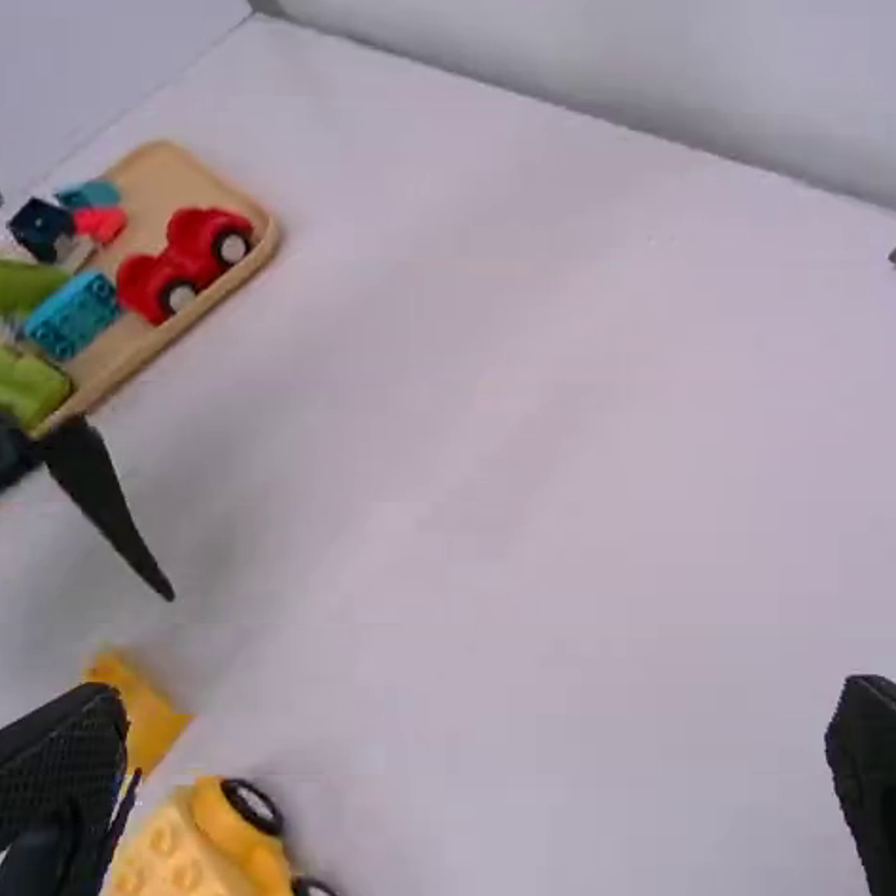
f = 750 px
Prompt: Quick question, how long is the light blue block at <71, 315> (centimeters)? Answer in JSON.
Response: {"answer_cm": 6}

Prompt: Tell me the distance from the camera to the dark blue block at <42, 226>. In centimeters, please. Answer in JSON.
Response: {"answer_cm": 54}

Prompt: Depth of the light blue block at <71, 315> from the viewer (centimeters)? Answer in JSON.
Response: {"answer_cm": 50}

